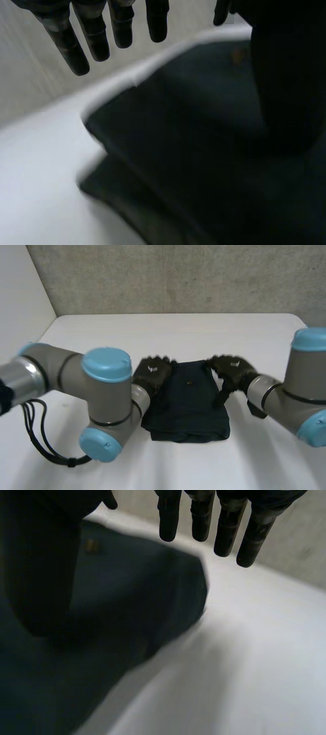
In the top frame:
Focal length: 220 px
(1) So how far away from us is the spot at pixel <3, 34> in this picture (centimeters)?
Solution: 50.7 cm
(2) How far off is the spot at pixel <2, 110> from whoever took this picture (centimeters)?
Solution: 53.7 cm
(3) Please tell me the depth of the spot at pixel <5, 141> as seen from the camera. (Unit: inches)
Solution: 19.0 in
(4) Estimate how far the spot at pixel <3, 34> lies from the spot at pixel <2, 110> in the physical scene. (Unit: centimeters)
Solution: 18.3 cm
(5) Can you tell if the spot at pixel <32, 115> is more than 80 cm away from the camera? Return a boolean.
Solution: False
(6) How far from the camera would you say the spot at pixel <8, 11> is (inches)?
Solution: 19.8 in
